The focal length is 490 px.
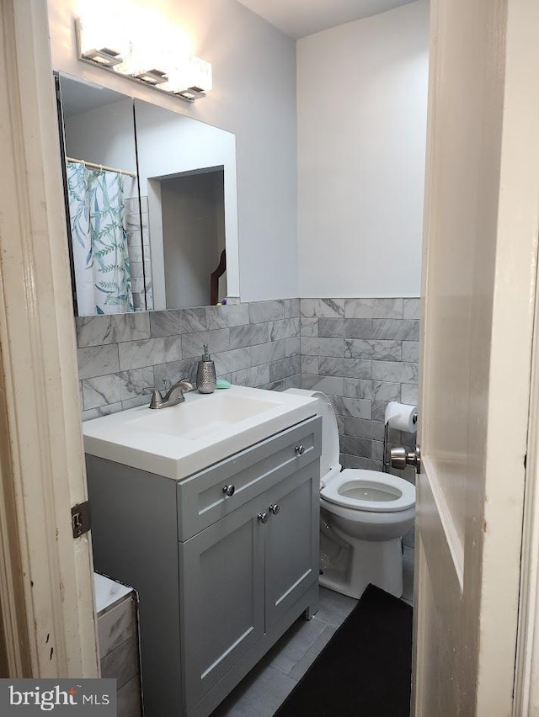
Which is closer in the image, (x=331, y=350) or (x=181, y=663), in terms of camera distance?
(x=181, y=663)

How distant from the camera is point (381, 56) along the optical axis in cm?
232

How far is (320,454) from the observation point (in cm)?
204

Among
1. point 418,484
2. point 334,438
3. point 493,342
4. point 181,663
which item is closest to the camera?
point 493,342

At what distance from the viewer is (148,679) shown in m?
1.49

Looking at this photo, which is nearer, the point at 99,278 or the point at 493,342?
the point at 493,342

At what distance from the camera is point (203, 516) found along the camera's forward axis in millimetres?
1429

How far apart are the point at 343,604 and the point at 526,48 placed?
229cm

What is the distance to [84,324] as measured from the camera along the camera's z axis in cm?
167

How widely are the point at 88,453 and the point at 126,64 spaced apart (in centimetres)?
131

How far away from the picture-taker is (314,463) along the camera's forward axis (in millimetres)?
2014

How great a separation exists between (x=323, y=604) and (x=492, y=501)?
2.04 m

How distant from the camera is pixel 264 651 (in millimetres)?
1791

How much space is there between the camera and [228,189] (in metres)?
2.16

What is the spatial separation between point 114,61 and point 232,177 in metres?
0.69

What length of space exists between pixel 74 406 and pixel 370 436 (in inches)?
76.6

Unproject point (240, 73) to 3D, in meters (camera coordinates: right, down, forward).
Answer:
(-0.13, -1.28, 2.19)

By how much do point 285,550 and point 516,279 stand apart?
1.68 m

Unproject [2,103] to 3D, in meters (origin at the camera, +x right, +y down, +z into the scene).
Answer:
(-0.40, -0.38, 0.73)

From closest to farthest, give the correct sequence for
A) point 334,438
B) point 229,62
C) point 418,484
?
point 418,484
point 229,62
point 334,438

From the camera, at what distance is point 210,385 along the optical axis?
2064mm

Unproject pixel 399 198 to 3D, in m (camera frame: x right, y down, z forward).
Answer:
(0.63, -0.78, 2.37)

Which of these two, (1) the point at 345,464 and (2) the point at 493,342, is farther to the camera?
(1) the point at 345,464
